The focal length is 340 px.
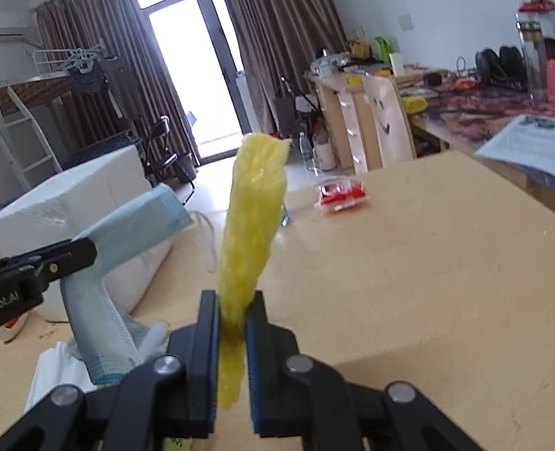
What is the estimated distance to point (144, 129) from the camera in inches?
137.38

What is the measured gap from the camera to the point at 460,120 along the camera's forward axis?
0.657 m

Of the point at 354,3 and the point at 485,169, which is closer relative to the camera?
the point at 485,169

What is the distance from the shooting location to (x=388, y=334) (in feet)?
0.822

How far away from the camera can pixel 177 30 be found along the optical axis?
323.7 centimetres

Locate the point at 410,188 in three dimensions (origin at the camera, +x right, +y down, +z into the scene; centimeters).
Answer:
(19.4, -5.2, 45.7)

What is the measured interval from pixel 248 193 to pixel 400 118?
32.39 inches

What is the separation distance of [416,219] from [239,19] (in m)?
3.464

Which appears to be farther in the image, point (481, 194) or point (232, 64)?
point (232, 64)

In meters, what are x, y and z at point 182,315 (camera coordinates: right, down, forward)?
(-0.098, 0.096, 0.335)

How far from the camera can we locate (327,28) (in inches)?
121.60

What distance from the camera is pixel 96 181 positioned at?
32.6cm

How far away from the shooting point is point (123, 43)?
3063 mm

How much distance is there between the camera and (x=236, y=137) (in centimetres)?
382.3

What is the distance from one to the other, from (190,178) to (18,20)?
290.1 cm

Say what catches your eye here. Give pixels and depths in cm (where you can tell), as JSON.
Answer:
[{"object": "yellow foam net sleeve", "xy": [249, 224]}, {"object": "red packet", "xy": [342, 194], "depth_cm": 43.6}]

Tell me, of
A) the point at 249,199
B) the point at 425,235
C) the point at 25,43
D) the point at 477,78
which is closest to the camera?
the point at 249,199

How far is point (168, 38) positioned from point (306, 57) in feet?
5.227
